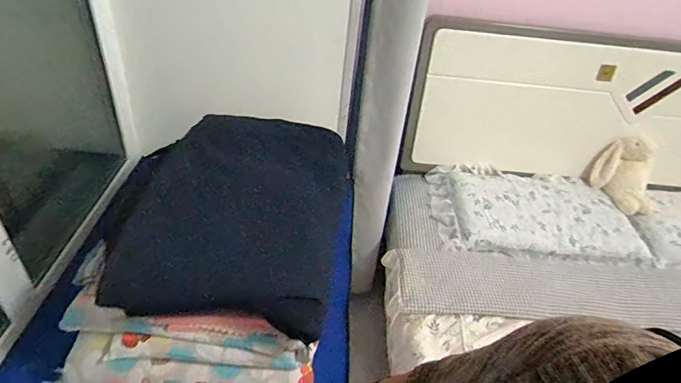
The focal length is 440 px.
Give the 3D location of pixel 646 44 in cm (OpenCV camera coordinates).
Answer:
(102.6, -49.2, 146.0)

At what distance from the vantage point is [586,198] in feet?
5.329

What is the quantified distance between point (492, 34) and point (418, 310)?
969 millimetres

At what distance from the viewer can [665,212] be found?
162.7 cm

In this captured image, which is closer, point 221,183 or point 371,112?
point 221,183

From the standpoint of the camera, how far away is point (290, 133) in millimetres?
1130

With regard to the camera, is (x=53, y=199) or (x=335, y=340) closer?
(x=335, y=340)

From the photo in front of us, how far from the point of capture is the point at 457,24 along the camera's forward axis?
1495mm

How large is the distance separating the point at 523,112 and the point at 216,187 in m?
1.382

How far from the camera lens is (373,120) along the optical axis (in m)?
1.403

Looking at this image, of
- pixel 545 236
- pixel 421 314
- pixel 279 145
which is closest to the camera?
pixel 279 145

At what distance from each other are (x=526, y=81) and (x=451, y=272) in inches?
31.02

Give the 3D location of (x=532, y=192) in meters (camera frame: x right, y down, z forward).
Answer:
(0.720, 0.004, 1.628)

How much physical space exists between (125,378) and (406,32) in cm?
106.6

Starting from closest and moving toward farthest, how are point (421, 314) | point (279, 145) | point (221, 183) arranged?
point (221, 183)
point (279, 145)
point (421, 314)

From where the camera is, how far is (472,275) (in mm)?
1416

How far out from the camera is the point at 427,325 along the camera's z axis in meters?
1.221

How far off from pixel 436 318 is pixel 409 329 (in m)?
0.086

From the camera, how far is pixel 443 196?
162.9 centimetres

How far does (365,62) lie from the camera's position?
4.317ft

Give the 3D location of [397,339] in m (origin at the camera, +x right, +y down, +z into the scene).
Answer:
(0.170, 0.441, 1.296)

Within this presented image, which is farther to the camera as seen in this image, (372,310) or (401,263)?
(372,310)

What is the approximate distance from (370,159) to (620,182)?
984 millimetres
